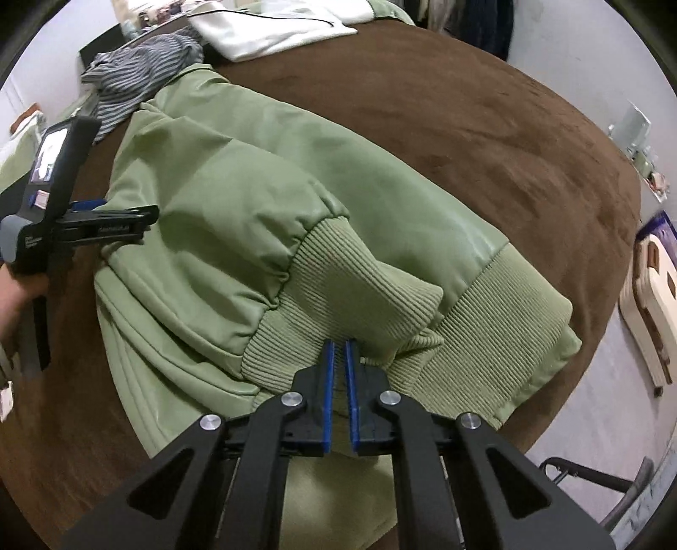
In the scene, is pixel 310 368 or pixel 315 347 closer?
pixel 310 368

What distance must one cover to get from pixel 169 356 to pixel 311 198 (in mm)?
121

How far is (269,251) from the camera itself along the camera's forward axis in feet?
0.409

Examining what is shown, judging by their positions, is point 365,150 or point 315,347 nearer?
point 315,347

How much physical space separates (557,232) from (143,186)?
1.281ft

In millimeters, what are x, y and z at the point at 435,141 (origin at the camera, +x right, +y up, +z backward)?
(98, 138, -218)

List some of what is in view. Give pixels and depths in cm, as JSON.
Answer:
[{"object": "brown bed cover", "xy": [486, 126], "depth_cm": 23.5}]

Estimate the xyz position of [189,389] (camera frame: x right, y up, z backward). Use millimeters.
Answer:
(-81, -60, -118)

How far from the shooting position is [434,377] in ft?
0.377

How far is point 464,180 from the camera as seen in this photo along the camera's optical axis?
19.4 centimetres

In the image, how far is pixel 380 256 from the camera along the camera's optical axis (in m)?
0.144

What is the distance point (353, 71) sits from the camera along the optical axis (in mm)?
316

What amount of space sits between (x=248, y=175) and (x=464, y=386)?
0.171 m

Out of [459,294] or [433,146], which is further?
[433,146]

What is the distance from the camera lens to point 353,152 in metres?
0.164

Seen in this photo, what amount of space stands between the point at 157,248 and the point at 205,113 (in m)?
0.197

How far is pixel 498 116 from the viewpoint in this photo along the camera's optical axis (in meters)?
0.248

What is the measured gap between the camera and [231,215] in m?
0.134
